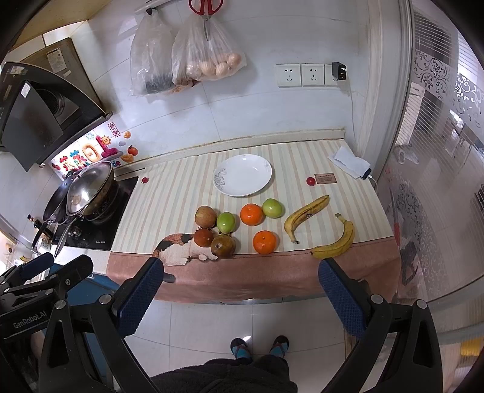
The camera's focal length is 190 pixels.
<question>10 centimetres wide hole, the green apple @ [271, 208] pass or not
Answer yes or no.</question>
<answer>yes</answer>
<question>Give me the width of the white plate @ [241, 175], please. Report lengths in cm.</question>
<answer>roughly 21.1 centimetres</answer>
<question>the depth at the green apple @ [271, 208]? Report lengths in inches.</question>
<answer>roughly 20.6 inches</answer>
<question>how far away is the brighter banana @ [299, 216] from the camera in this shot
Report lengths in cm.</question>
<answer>roughly 49.7 centimetres</answer>
